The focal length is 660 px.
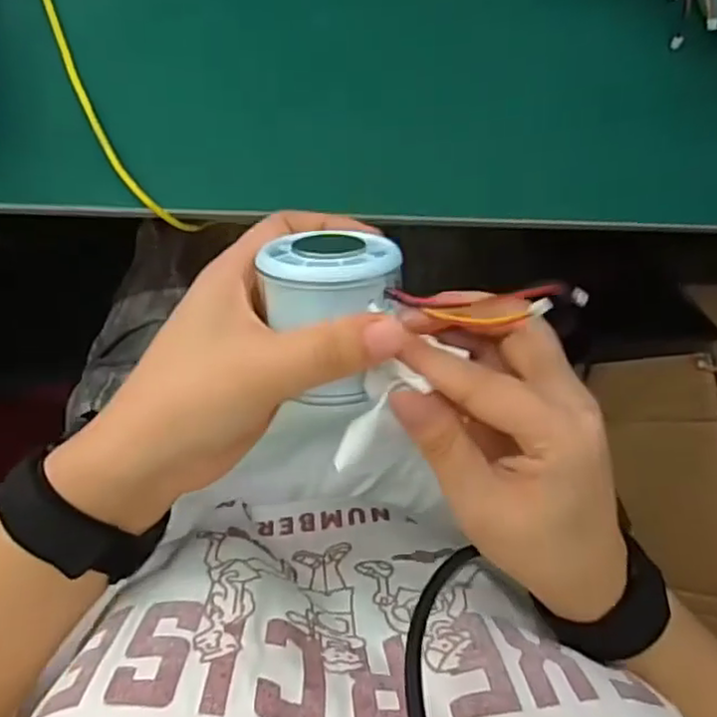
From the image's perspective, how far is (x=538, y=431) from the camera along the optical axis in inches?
9.48

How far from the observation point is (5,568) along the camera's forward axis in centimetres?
30.3

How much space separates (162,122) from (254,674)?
31.0cm

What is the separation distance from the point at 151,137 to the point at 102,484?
0.762ft

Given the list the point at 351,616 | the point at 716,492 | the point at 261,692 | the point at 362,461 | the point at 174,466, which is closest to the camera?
the point at 261,692

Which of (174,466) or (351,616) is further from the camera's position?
(351,616)

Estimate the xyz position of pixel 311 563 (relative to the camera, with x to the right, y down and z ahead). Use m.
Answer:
(-0.023, 0.099, 0.329)

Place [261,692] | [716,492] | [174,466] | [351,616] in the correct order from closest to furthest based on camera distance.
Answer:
[261,692]
[174,466]
[351,616]
[716,492]

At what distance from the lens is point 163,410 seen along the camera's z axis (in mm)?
251

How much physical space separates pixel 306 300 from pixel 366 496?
16.0 cm

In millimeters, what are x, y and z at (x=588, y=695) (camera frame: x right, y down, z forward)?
(83, 120, 244)

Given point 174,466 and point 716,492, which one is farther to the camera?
point 716,492

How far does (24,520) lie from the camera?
0.25 metres

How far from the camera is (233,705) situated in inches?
8.89

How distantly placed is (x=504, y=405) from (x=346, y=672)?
11.7 cm

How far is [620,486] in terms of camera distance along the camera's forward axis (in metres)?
0.49

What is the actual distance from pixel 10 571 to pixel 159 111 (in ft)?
0.86

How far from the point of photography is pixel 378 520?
0.35 meters

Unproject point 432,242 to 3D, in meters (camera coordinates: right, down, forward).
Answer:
(0.056, -0.089, 0.501)

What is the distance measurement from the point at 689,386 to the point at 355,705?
32.1 cm

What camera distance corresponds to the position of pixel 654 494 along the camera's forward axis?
1.555 feet

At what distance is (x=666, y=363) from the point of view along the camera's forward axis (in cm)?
45.4
